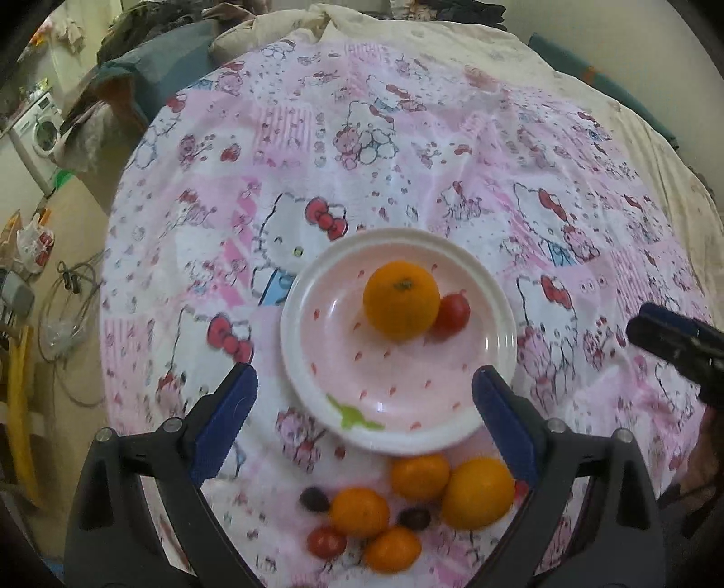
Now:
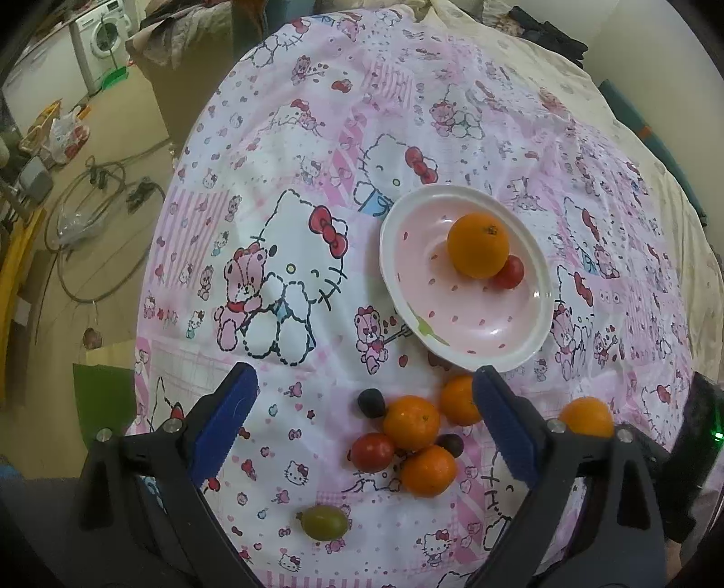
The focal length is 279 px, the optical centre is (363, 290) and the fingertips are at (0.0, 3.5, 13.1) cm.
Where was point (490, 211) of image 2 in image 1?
[414, 246]
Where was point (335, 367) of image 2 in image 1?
[270, 473]
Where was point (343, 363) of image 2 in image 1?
[276, 469]
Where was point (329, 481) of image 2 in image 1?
[298, 567]
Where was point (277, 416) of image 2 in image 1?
[233, 522]
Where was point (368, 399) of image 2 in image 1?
[310, 498]
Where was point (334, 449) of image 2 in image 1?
[294, 541]
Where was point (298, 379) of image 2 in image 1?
[241, 489]
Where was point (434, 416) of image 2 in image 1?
[377, 508]
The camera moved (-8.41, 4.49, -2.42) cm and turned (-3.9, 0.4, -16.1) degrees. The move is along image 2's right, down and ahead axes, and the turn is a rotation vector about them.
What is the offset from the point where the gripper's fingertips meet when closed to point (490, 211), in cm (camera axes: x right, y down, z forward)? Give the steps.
Same point in image 1: (414, 246)
Lens distortion: too large to triangulate
Depth by eye ≈ 28.7 cm
Right of the camera ≈ 14.5 cm
Down from the camera ≈ -9.0 cm
Offset = (right, down, depth) - fingertips = (14.5, -9.0, 28.7) - (0.0, 3.5, 13.1) = (14.5, -12.5, 15.6) cm
Would the fingertips close on that exact spot? no
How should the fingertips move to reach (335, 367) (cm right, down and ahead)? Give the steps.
Same point in image 1: (270, 473)
Lens distortion: too large to triangulate
Depth by eye ≈ 19.8 cm
Right of the camera = (x - centre x) · depth / focal length = (335 - 363) · 19.8 / 279 = -2.0 cm
Down from the camera = (y - centre y) · depth / focal length = (367 - 290) · 19.8 / 279 = 5.5 cm
Offset = (right, down, depth) - fingertips = (-2.0, 5.5, 19.8) - (0.0, 3.5, 13.1) = (-2.0, 2.0, 6.7) cm
Would the fingertips close on that exact spot? no
